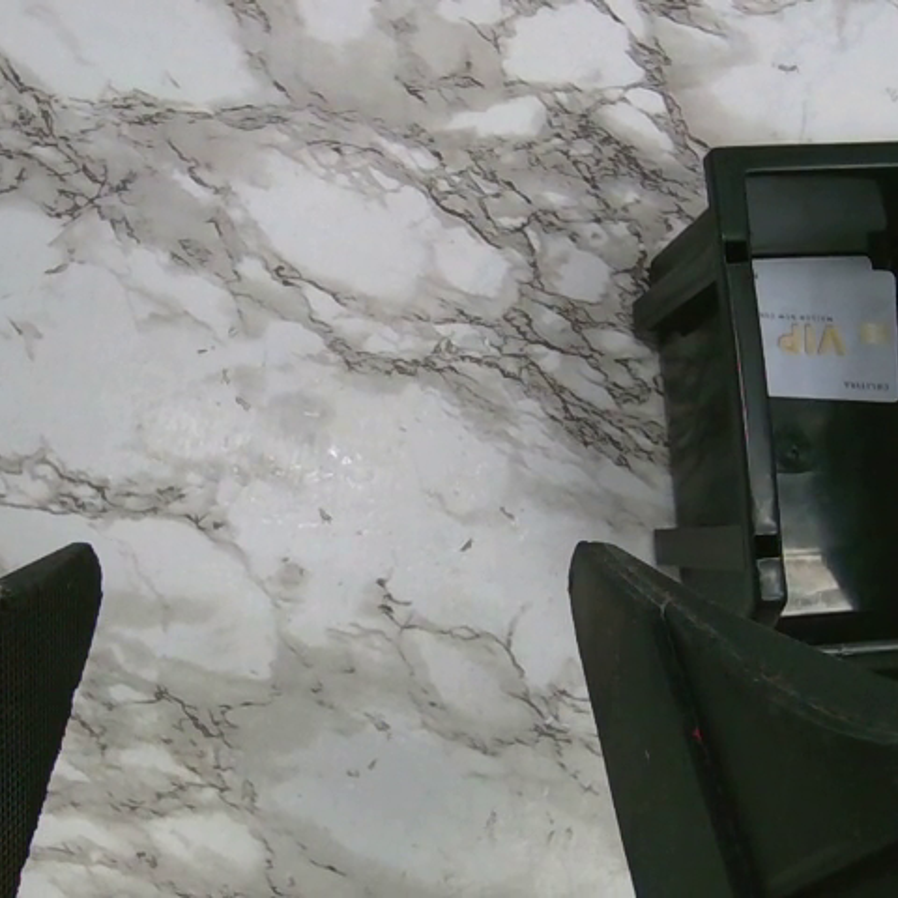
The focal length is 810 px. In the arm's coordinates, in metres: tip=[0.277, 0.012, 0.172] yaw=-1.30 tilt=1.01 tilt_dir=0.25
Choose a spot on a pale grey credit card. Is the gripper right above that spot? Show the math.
Pale grey credit card: at (825, 298)
Where the gripper would land: (339, 566)
Error right in the picture ≈ 0.194 m
Error up in the picture ≈ 0.105 m
Picture right, in the arm's axes = (cos(yaw), sin(yaw)) = (cos(-1.30), sin(-1.30)) = (0.267, -0.964)
Picture up, in the arm's axes = (-sin(yaw), cos(yaw)) = (0.964, 0.267)
Move = error right * picture right + error up * picture up = 0.194 * (0.267, -0.964) + 0.105 * (0.964, 0.267) = (0.153, -0.159) m
New position = tip + move = (0.277, 0.012) + (0.153, -0.159) = (0.430, -0.147) m
Distance to move = sqrt(0.153^2 + (-0.159)^2) = 0.221 m
Lined up (within 0.02 m)? 0.221 >= 0.02, so no
